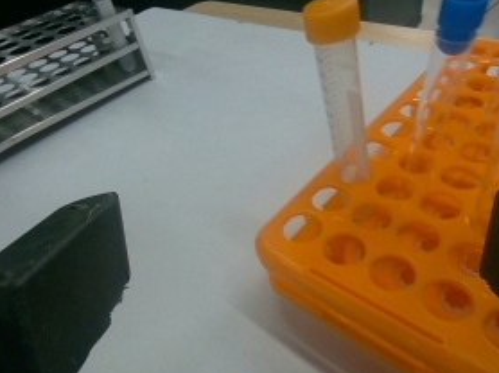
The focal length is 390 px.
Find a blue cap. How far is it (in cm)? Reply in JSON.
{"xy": [456, 27], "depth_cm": 13.6}
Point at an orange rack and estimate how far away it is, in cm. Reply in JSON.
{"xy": [370, 246], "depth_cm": 16.4}
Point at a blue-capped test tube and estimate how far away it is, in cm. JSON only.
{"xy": [444, 52], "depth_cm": 14.6}
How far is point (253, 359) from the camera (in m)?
0.19
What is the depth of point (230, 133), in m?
0.33
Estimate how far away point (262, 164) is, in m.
0.30
